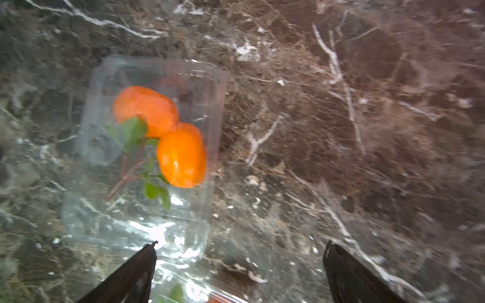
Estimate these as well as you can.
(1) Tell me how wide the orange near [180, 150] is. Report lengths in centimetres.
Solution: around 4 centimetres
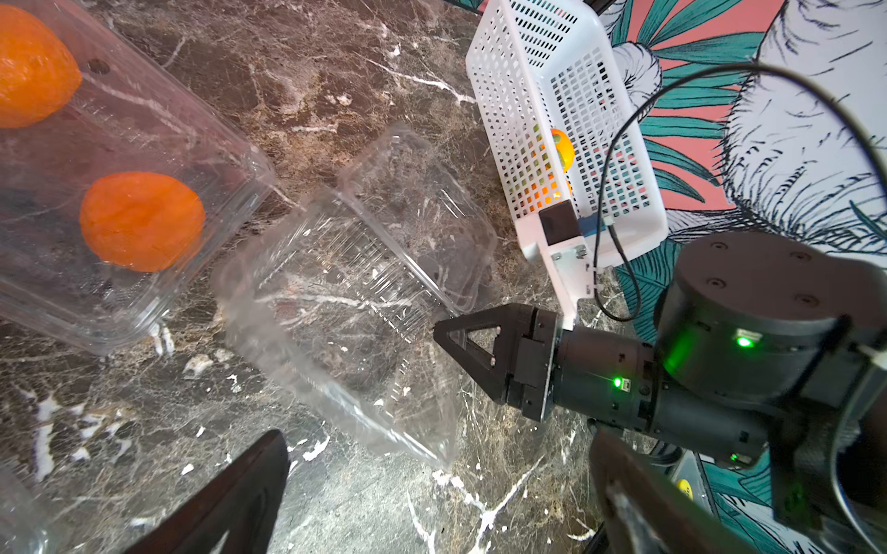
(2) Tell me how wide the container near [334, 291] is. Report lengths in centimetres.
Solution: around 28 centimetres
